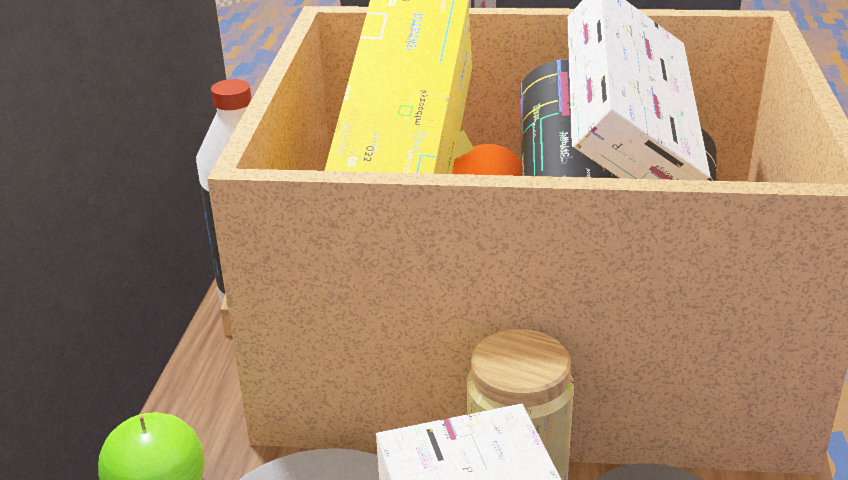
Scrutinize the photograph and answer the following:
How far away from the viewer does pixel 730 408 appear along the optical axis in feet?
2.25

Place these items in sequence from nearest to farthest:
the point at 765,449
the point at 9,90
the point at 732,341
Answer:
1. the point at 732,341
2. the point at 765,449
3. the point at 9,90

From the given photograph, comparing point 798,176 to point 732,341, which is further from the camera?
point 798,176

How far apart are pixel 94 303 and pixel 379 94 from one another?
55.8 cm

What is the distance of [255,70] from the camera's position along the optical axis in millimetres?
3708

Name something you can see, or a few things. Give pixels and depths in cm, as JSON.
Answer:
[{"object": "box", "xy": [405, 89], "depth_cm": 70.9}]

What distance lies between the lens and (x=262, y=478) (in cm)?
69.7

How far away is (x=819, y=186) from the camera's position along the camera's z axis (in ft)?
1.98

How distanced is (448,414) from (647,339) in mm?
148

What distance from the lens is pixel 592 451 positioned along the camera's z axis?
72.0 cm

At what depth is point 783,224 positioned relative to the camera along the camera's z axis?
0.61 metres

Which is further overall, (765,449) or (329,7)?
(329,7)

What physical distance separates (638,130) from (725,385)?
0.18 meters

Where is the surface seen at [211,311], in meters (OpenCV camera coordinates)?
(-0.182, 0.061, 0.888)

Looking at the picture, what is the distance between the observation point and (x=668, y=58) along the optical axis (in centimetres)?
78.2

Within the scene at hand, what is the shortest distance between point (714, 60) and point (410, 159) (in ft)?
1.06

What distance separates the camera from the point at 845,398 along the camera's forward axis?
2.17m

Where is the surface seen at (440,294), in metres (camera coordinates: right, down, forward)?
(0.011, 0.035, 0.661)
